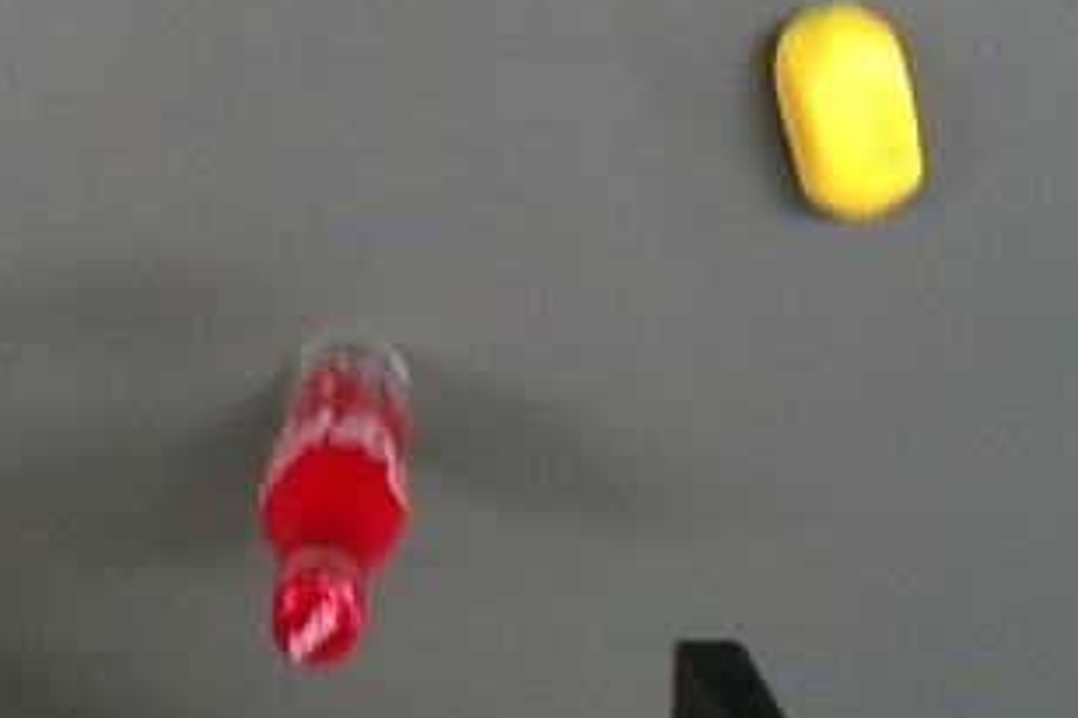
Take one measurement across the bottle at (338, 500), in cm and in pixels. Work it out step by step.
True size ≈ 5.2 cm
Edges: (260, 500), (407, 500)
Apparent size = 407 - 260 = 147 px
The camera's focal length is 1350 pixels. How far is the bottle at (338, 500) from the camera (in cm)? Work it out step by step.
Depth = focal length · true size / apparent size = 1350 · 5.2 / 147 = 47.8 cm
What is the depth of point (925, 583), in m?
0.59
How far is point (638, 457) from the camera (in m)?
0.59
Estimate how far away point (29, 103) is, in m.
0.56
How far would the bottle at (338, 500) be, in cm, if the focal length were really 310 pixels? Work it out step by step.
Depth = focal length · true size / apparent size = 310 · 5.2 / 147 = 11.0 cm
